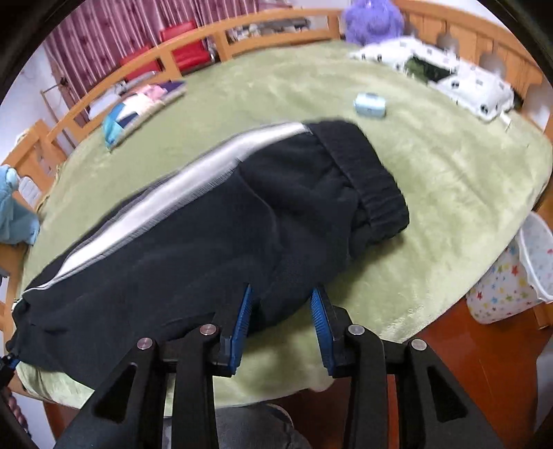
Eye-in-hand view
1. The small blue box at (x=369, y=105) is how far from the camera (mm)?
approx. 307 millimeters
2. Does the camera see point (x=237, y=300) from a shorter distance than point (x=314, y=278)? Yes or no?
yes
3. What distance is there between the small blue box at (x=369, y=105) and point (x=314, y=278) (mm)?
approx. 342 millimeters
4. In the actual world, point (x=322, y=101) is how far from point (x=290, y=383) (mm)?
approx. 469 millimeters
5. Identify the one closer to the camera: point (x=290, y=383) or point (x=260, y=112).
point (x=290, y=383)
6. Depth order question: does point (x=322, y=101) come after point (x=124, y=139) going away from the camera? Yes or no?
no
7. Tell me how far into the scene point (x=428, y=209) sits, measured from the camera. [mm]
approx. 204 millimeters
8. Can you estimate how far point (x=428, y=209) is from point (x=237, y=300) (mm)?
approx. 230 millimeters
